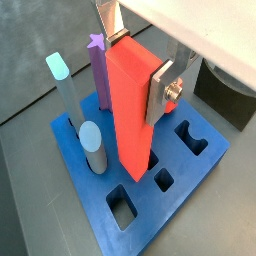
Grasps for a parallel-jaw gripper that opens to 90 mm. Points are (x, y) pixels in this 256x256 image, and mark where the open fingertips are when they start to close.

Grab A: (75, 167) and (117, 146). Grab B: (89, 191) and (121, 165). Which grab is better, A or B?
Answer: A

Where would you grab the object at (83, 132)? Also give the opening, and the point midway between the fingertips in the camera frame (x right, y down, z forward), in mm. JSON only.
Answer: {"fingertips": [[85, 165], [104, 137]], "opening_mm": 45, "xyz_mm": [-46, 26, 241]}

